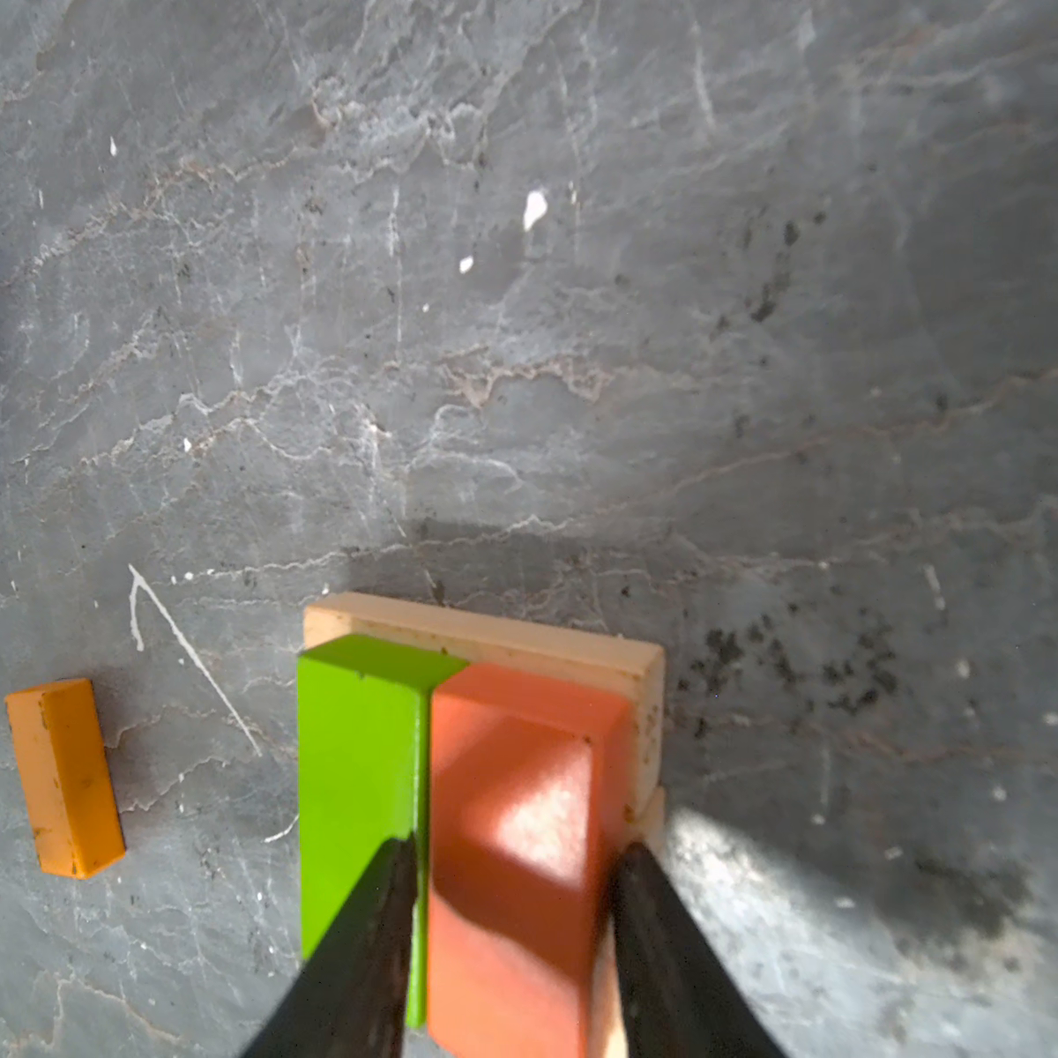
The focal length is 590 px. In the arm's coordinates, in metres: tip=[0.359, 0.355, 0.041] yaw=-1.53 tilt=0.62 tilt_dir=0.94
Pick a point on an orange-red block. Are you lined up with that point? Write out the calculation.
Orange-red block: at (529, 787)
Spot straight below the gripper: (509, 867)
Gap right in the image: about 0.006 m
Gap up in the image: about 0.016 m
Image right, in the arm's axes = (cos(yaw), sin(yaw)) = (cos(-1.53), sin(-1.53)) = (0.041, -0.999)
Image up, in the arm's axes = (-sin(yaw), cos(yaw)) = (0.999, 0.041)
Move = gap right * image right + gap up * image up = 0.006 * (0.041, -0.999) + 0.016 * (0.999, 0.041) = (0.016, -0.005) m
New position = tip + move = (0.359, 0.355) + (0.016, -0.005) = (0.375, 0.350) m
Length of the move = sqrt(0.016^2 + (-0.005)^2) = 0.017 m
Lined up (within 0.02 m)? 0.017 < 0.02, so yes
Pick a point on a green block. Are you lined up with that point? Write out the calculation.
Green block: at (365, 681)
Spot straight below the gripper: (509, 867)
Gap right in the image: about -0.026 m
Gap up in the image: about 0.026 m
Image right, in the arm's axes = (cos(yaw), sin(yaw)) = (cos(-1.53), sin(-1.53)) = (0.041, -0.999)
Image up, in the arm's axes = (-sin(yaw), cos(yaw)) = (0.999, 0.041)
Move = gap right * image right + gap up * image up = -0.026 * (0.041, -0.999) + 0.026 * (0.999, 0.041) = (0.025, 0.027) m
New position = tip + move = (0.359, 0.355) + (0.025, 0.027) = (0.384, 0.382) m
Length of the move = sqrt(0.025^2 + 0.027^2) = 0.037 m
Lined up (within 0.02 m)? 0.037 >= 0.02, so no
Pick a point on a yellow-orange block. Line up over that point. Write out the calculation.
Yellow-orange block: at (53, 714)
Spot straight below the gripper: (509, 867)
Gap right in the image: about -0.171 m
Gap up in the image: about -0.013 m, ignoring height (the point only appears above the landing spot because of the viewpoint)
Image right, in the arm's axes = (cos(yaw), sin(yaw)) = (cos(-1.53), sin(-1.53)) = (0.041, -0.999)
Image up, in the arm's axes = (-sin(yaw), cos(yaw)) = (0.999, 0.041)
Move = gap right * image right + gap up * image up = -0.171 * (0.041, -0.999) + (-0.013) * (0.999, 0.041) = (-0.020, 0.170) m
New position = tip + move = (0.359, 0.355) + (-0.020, 0.170) = (0.339, 0.525) m
Length of the move = sqrt((-0.020)^2 + 0.170^2) = 0.171 m
Lined up before moving (within 0.02 m)? 0.171 >= 0.02, so no
